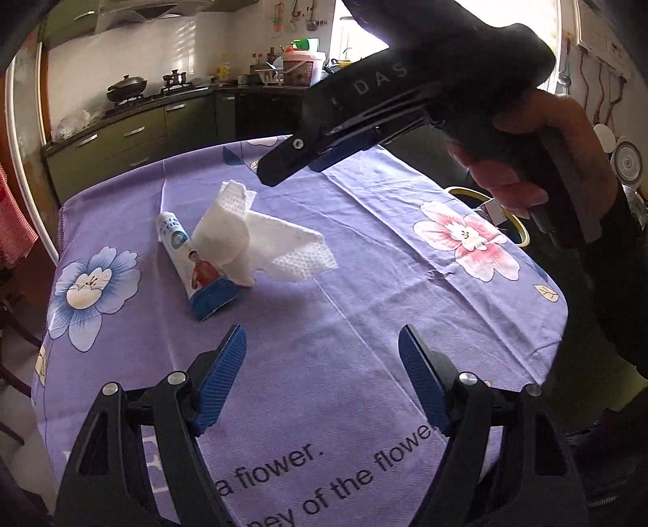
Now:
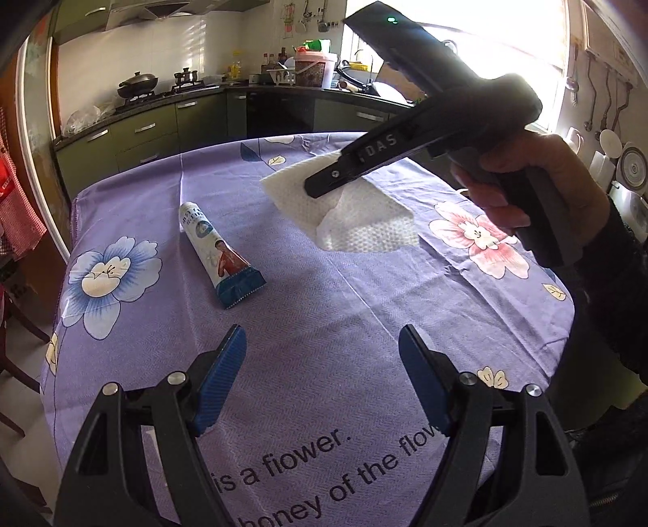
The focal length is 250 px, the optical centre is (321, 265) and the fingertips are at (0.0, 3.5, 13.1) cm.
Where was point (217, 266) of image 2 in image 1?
[191, 278]
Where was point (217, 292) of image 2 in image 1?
[191, 304]
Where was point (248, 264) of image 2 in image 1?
[222, 275]
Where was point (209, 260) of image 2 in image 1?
[184, 271]
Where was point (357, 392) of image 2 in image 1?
[330, 406]
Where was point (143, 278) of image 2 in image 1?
[123, 289]
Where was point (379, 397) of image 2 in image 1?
[353, 412]
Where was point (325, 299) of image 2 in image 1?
[299, 310]
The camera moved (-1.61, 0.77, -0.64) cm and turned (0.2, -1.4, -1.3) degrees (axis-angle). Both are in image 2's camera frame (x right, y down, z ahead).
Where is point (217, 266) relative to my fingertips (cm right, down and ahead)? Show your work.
In image 1: (191, 278)
Lens distortion: too large to triangulate
Depth ≈ 19.1 cm
Right of the camera ≈ -8.5 cm
Down from the camera ≈ 0.1 cm
From the fingertips = (right, down, depth) - fingertips = (-8.5, 0.1, 19.1) - (0.0, 3.5, 13.1) = (-8.5, -3.4, 6.0) cm
Between the fingers? no
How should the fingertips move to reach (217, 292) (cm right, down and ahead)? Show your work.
In image 1: (191, 304)
Lens distortion: too large to triangulate
Depth ≈ 18.2 cm
Right of the camera ≈ -8.1 cm
Down from the camera ≈ 2.0 cm
From the fingertips = (right, down, depth) - fingertips = (-8.1, 2.0, 18.2) - (0.0, 3.5, 13.1) = (-8.1, -1.5, 5.1) cm
Between the fingers? no
